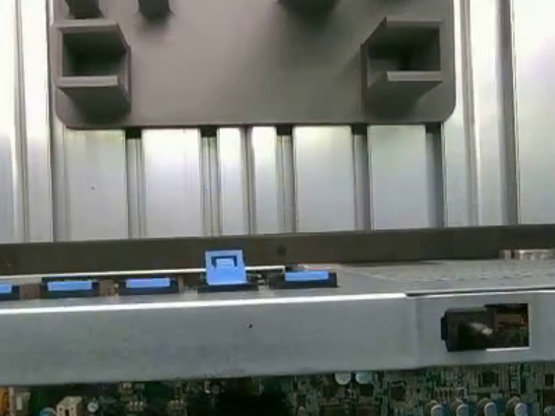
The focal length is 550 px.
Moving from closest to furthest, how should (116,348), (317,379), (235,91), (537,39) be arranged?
(116,348) < (317,379) < (235,91) < (537,39)

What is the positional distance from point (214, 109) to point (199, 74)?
0.020 m

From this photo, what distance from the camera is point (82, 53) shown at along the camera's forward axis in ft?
0.880

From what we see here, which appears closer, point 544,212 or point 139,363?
point 139,363

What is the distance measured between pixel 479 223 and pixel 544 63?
94 mm

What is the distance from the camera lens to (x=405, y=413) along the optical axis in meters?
0.272

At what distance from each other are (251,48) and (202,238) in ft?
0.340

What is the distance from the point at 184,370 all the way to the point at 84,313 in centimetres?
2.5

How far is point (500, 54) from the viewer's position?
31.3cm

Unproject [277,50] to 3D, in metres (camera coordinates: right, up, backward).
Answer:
(-0.001, 0.082, -0.294)

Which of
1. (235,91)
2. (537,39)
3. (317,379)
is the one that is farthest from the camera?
(537,39)

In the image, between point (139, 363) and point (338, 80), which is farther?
point (338, 80)

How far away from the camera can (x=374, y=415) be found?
0.268 meters

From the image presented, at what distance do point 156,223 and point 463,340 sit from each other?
0.192m

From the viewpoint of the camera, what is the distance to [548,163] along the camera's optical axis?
12.22 inches

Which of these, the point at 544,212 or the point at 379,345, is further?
the point at 544,212

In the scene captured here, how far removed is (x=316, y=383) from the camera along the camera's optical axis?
26.9 centimetres

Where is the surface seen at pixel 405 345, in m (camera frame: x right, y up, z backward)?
(0.028, -0.030, -0.122)

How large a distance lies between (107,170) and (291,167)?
0.097 metres

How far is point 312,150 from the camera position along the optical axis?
0.296 metres

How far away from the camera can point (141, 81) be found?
0.936 feet

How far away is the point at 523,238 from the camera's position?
0.287m

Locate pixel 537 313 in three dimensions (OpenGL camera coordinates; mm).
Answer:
(57, -24, -127)
